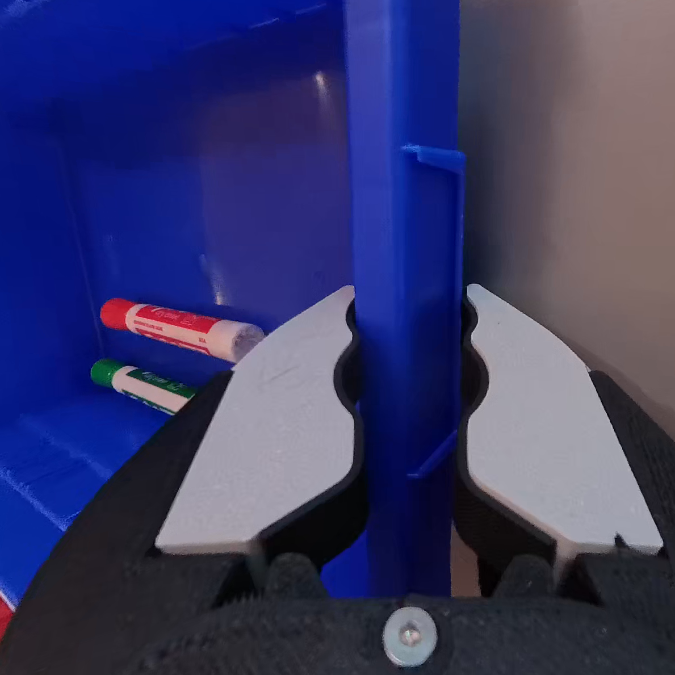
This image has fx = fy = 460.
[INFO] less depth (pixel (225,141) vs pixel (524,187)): pixel (524,187)
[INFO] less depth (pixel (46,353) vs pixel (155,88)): pixel (155,88)
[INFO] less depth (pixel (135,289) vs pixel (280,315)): pixel (280,315)
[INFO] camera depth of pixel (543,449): 73 millimetres
